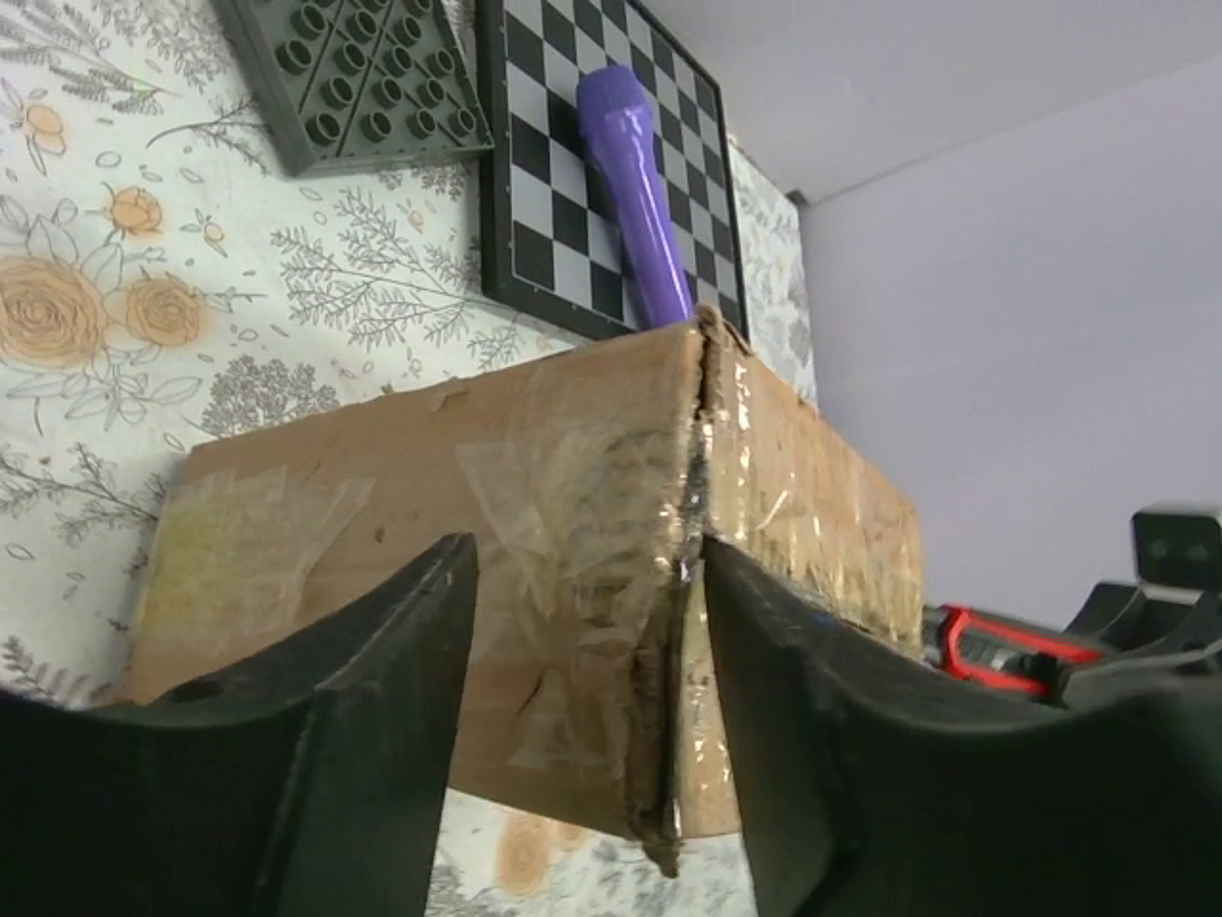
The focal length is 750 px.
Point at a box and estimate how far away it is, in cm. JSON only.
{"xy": [587, 463], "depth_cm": 15.5}
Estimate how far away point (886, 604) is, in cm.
23.2
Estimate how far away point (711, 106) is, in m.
0.695
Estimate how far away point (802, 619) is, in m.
0.100
